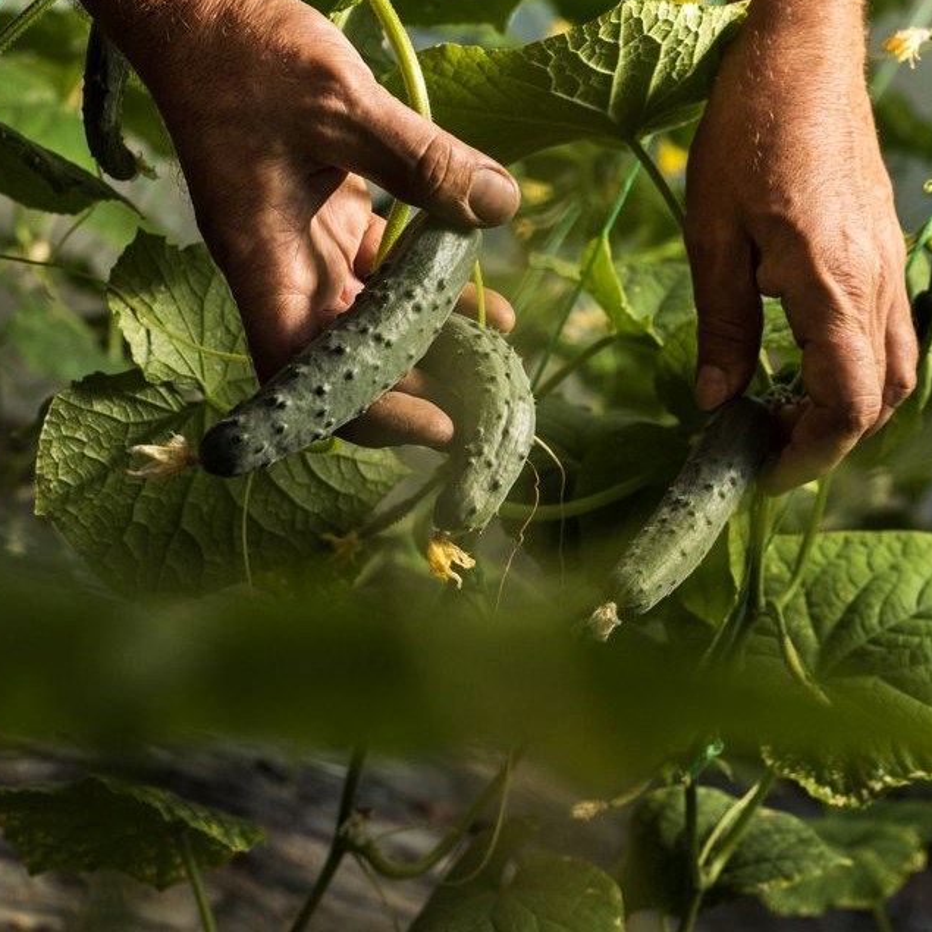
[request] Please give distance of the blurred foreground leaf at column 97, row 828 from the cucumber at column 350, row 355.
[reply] 31.3 centimetres
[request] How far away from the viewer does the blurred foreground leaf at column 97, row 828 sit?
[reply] 96.6 centimetres
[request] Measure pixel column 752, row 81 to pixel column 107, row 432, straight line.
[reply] 31.0 centimetres
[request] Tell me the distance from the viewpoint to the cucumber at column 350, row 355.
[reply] 74.8 centimetres
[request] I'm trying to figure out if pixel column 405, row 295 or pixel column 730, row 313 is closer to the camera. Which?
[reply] pixel column 405, row 295
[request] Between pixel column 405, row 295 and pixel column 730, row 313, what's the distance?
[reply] 20.1 centimetres
